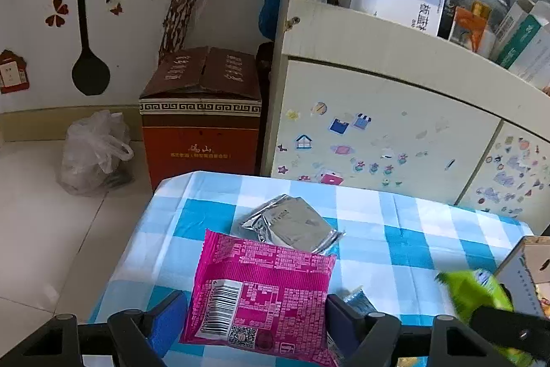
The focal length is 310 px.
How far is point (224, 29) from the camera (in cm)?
62.6
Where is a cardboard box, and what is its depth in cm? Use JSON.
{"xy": [201, 101], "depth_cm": 46.6}
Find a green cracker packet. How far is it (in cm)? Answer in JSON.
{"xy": [468, 292], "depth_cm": 14.0}
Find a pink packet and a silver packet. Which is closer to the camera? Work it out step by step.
Pink packet: pixel (259, 296), depth ≈ 14.0 cm
Silver packet: pixel (284, 222), depth ≈ 27.9 cm
Comparison: 14.0 < 27.9
Answer: pink packet
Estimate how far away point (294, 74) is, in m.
0.267
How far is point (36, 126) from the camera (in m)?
0.802
